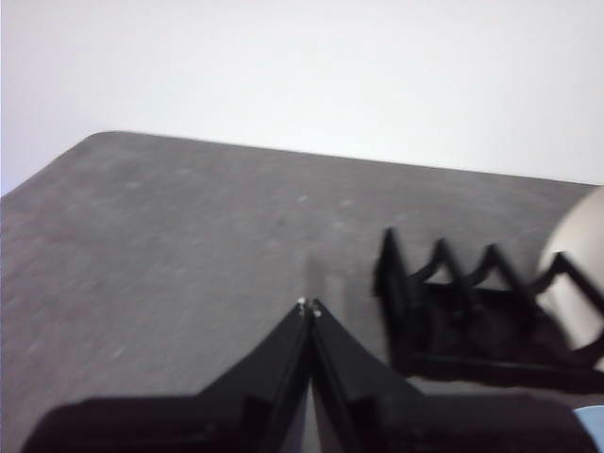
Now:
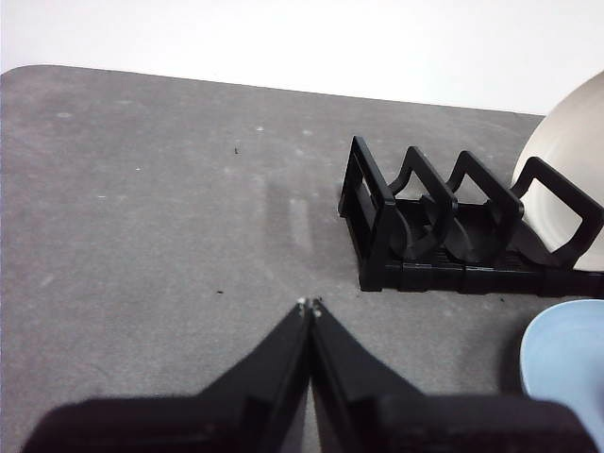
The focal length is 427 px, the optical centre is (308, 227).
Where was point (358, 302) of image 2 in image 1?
hidden
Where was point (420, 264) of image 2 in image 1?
[445, 356]
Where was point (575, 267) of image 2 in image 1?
[595, 368]
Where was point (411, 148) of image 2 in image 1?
[439, 241]
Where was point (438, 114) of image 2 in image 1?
[475, 182]
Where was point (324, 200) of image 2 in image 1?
[359, 277]
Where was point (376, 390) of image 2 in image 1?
on the gripper
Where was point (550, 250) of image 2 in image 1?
[573, 348]
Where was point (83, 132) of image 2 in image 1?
[149, 203]
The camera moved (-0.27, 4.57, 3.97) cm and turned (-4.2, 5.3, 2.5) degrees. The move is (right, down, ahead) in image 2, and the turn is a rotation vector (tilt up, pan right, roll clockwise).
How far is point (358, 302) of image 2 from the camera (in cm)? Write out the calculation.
Same point in image 1: hidden, so can't triangulate
Depth ≈ 30.9 cm
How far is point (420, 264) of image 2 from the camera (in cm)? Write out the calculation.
Same point in image 1: (445, 356)
Lens distortion: small
Without the rotation = (445, 356) rotated by (4.2, -5.3, -2.5) degrees = (405, 315)
Shift in y = 315 − 264 = 51 px
Pixels from centre = 315 − 227 = 88 px
Depth = (focal length × move down − pixels from centre × move ahead) / shift = (427 × 4.57 − 88 × 3.97) / 51 = (1951.39 − 349.36) / 51 = 1602.03 / 51 = 31.4 cm
